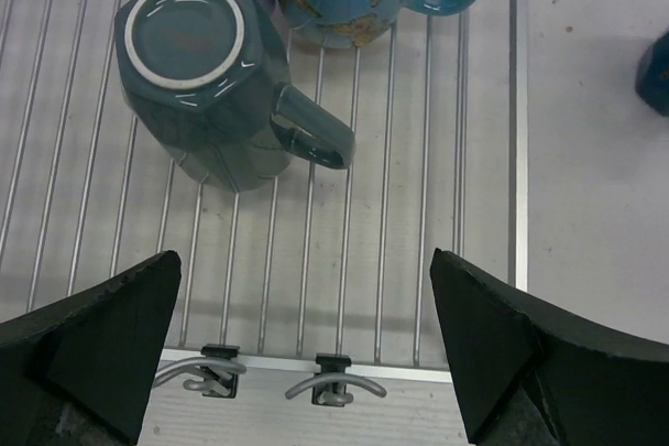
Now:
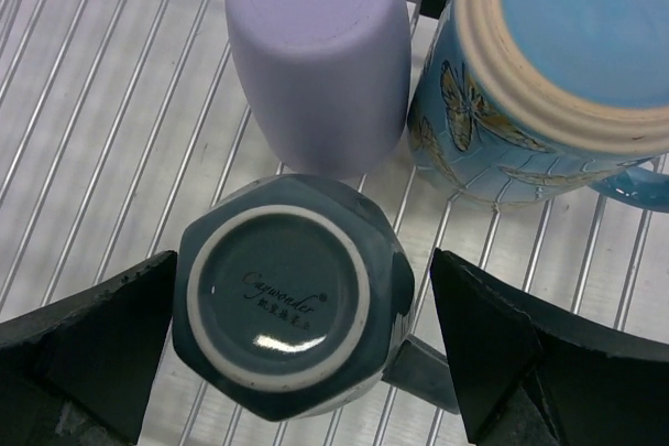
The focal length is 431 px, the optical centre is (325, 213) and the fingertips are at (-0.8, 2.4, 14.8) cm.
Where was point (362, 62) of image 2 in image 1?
out of view
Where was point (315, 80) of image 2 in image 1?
out of view
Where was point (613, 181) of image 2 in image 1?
out of view
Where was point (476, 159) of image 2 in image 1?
out of view
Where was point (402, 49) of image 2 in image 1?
out of view
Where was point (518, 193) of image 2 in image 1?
[359, 3]
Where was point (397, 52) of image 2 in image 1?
out of view
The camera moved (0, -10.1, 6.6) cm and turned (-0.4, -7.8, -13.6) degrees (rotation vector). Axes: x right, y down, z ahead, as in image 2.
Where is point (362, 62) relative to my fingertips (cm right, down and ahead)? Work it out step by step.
Match in image 1: out of view, so can't triangulate
Depth ~ 12.8 cm
Right of the camera = (x - centre x) * depth / focal length = (362 - 325) * 12.8 / 431 = 1.1 cm
Down from the camera = (y - centre y) * depth / focal length = (62 - 213) * 12.8 / 431 = -4.5 cm
Offset = (right, down, depth) - fingertips = (1.1, -4.5, 12.8) - (-0.8, 2.4, 14.8) = (1.9, -6.9, -2.0) cm
Between the fingers? no
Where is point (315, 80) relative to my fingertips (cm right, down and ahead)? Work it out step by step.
Match in image 1: out of view, so can't triangulate
Depth ~ 13.1 cm
Right of the camera = (x - centre x) * depth / focal length = (315 - 325) * 13.1 / 431 = -0.3 cm
Down from the camera = (y - centre y) * depth / focal length = (80 - 213) * 13.1 / 431 = -4.0 cm
Offset = (right, down, depth) - fingertips = (-0.3, -4.0, 13.1) - (-0.8, 2.4, 14.8) = (0.5, -6.4, -1.7) cm
Between the fingers? no
